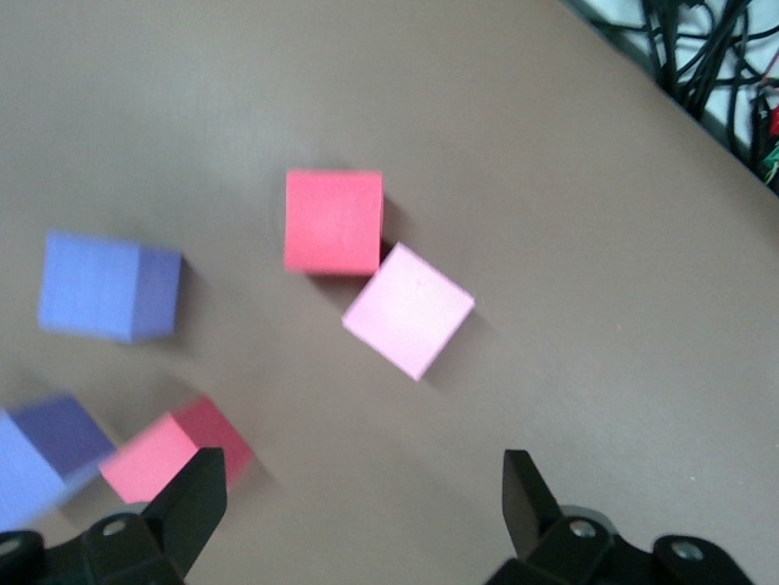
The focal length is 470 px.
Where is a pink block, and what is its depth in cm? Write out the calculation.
Position in the image: (409, 310)
Endpoints: (378, 351), (437, 272)
Size in pixels = sqrt((437 - 378)**2 + (351 - 272)**2) = 99 px
Actual size ~ 6.2 cm
Distance = focal length * actual size / size in pixels = 470 * 6.2 / 99 = 29.4 cm
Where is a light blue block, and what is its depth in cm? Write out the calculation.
Position in the image: (112, 289)
Endpoints: (103, 337), (116, 239)
Size in pixels = sqrt((116 - 103)**2 + (337 - 239)**2) = 99 px
Actual size ~ 6.3 cm
Distance = focal length * actual size / size in pixels = 470 * 6.3 / 99 = 29.9 cm
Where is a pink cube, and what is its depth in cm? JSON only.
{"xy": [141, 468], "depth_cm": 29.9}
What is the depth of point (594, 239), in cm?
35.5
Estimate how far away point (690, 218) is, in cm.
35.5
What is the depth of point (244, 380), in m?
0.358
